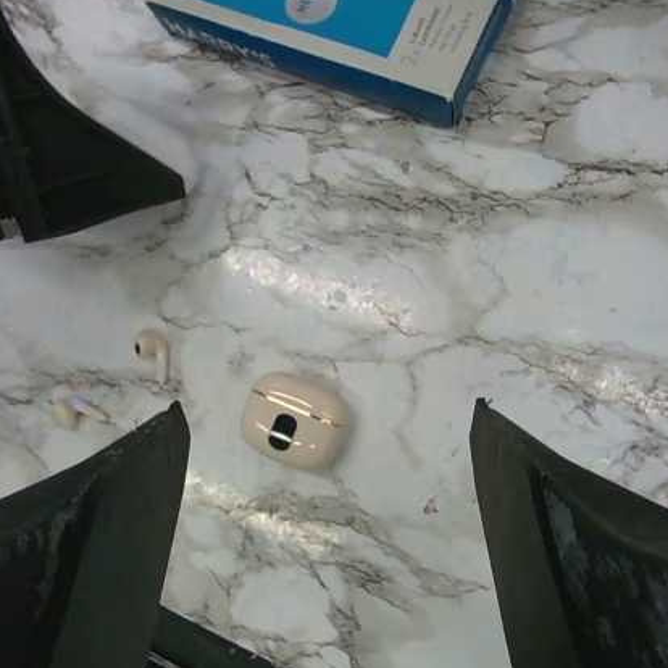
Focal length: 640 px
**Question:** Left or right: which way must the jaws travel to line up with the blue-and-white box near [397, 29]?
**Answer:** right

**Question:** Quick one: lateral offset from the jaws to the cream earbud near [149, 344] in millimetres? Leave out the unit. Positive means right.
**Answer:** -106

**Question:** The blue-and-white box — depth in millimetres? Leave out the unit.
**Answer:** 328

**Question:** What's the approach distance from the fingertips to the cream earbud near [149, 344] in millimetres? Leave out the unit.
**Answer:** 147

